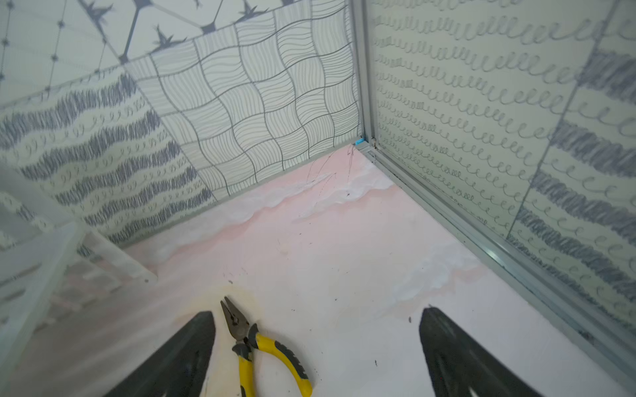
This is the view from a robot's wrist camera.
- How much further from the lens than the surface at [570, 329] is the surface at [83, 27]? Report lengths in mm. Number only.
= 92
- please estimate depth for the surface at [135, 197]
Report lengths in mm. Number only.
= 443
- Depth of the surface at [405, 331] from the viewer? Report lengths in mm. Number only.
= 238
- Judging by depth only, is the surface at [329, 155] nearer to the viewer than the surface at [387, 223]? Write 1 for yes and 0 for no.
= 0
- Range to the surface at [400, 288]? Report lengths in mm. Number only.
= 270
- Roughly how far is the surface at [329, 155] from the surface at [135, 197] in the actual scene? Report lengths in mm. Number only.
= 403
